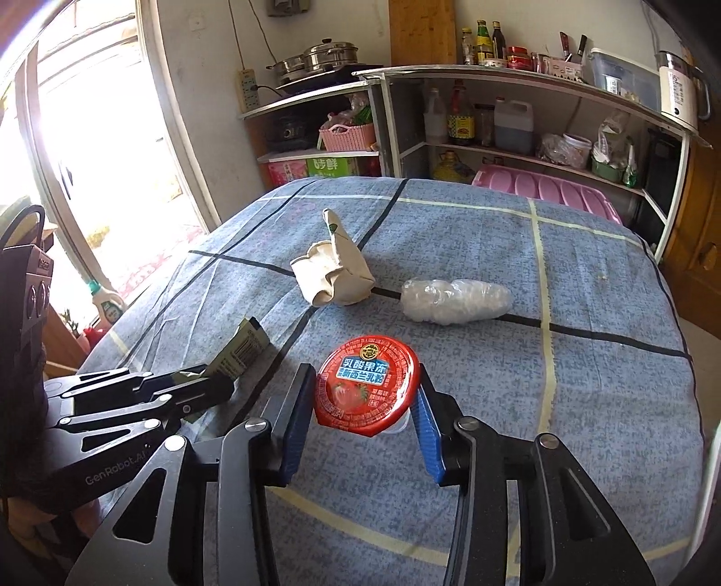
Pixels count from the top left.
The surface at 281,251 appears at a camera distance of 10.9 in.
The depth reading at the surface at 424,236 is 10.0 in.
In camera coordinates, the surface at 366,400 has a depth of 4.1 in.
